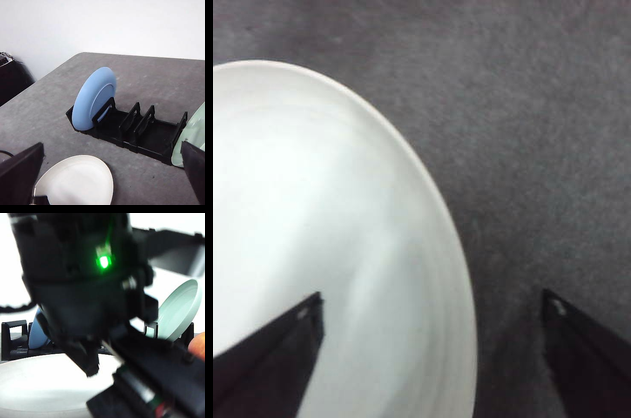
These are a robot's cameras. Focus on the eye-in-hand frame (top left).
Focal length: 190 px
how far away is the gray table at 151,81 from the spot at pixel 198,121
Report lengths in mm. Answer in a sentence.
That's roughly 294 mm.
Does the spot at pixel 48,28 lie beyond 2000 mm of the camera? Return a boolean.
False
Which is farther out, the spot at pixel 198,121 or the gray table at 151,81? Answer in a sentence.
That's the gray table at 151,81.
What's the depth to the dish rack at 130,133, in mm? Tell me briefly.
Depth: 544 mm.
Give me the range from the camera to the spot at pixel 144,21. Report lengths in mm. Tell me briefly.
Close to 786 mm.
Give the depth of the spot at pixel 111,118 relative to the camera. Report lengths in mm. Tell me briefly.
Around 622 mm.
